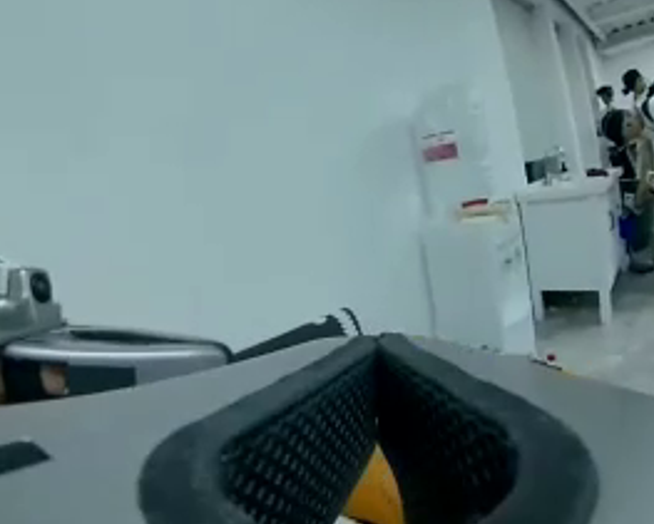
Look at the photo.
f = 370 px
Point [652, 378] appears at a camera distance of 127.7 centimeters.
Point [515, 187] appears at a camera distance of 203.9 centimeters.
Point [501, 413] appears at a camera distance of 7.2 centimeters.
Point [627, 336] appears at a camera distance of 162.3 centimeters.
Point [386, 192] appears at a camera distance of 132.3 centimeters.
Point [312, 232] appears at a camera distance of 113.2 centimeters.
